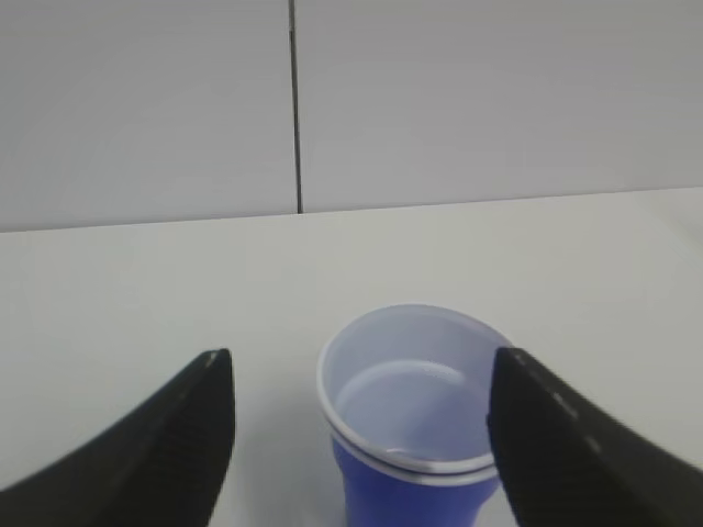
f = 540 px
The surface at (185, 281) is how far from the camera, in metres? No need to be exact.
0.35 m.

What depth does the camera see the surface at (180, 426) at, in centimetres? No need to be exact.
9 cm.

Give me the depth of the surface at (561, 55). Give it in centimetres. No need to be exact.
41 cm.

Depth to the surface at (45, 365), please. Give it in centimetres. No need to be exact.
29 cm.

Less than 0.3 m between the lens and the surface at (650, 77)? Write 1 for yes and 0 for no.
0

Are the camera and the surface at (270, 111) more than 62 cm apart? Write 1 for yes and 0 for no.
0

